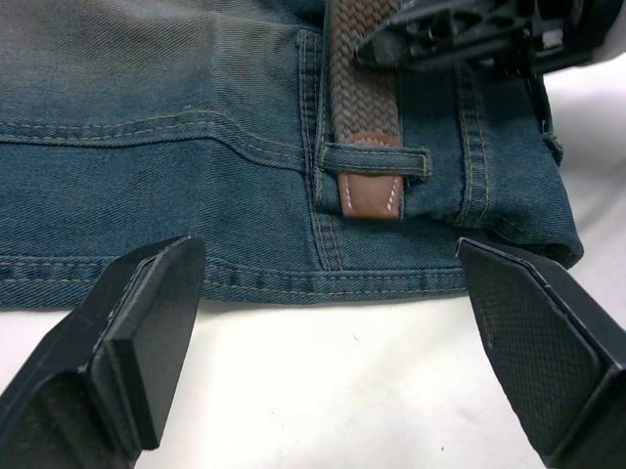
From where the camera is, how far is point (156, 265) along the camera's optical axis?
0.240ft

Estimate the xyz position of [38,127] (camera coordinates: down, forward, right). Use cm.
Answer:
(-4.2, 15.0, -10.8)

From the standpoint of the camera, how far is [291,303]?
15.0 cm

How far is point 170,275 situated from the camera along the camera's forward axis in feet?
0.244

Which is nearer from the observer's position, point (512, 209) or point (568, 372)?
point (568, 372)

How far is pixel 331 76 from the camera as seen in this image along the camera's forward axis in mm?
161

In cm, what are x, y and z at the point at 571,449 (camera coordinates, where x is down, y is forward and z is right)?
(3.6, 6.4, 4.3)

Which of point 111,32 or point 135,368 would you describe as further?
point 111,32

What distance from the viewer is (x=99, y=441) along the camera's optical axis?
6.1 centimetres

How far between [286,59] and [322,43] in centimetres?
2.0

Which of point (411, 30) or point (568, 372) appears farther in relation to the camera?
point (411, 30)

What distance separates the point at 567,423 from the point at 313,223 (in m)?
0.112

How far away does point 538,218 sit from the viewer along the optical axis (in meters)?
0.158

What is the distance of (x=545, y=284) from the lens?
0.069 metres

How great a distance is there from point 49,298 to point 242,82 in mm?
112

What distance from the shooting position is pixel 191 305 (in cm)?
9.0

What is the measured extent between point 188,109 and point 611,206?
0.776 feet

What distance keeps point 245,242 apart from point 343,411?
0.072 m

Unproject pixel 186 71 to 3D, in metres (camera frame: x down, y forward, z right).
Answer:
(-0.070, 0.166, -0.055)

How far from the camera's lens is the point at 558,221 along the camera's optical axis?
0.159 metres

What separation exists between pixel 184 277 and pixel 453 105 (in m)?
0.143
